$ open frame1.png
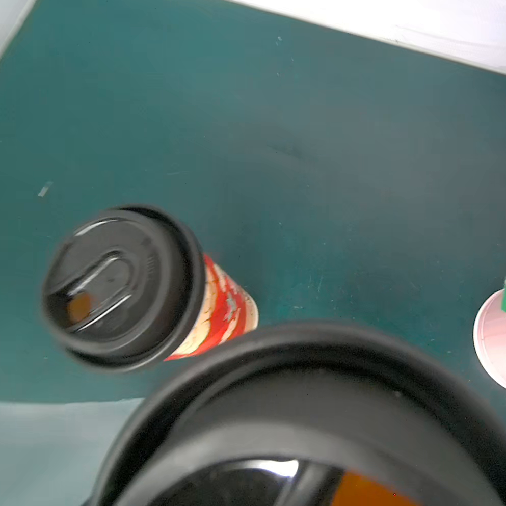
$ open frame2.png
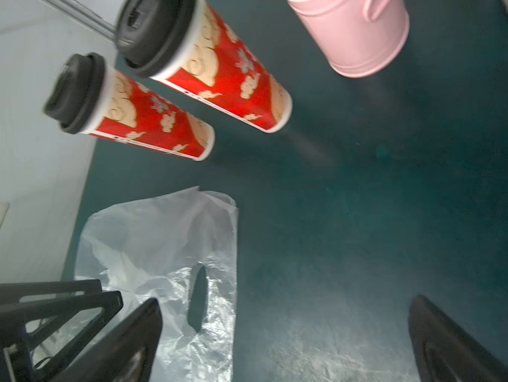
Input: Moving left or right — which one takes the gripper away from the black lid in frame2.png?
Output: right
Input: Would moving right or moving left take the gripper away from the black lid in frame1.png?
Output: right
